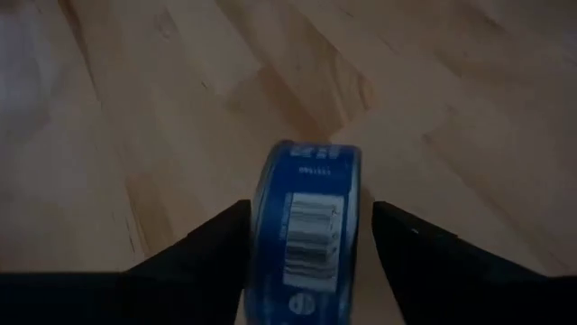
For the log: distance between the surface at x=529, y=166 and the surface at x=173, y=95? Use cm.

Around 24.3 cm, point to point.

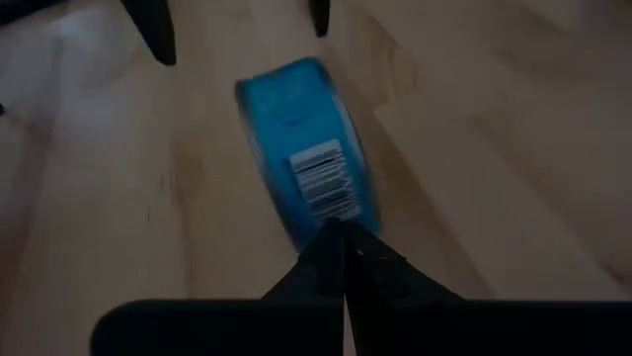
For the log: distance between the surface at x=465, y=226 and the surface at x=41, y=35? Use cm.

Around 53.1 cm, point to point.

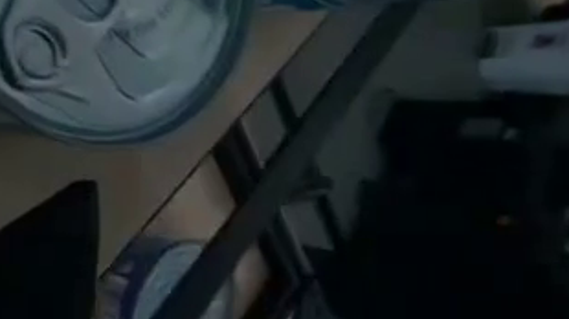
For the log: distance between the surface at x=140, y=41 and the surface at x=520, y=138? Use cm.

Around 260.3 cm, point to point.

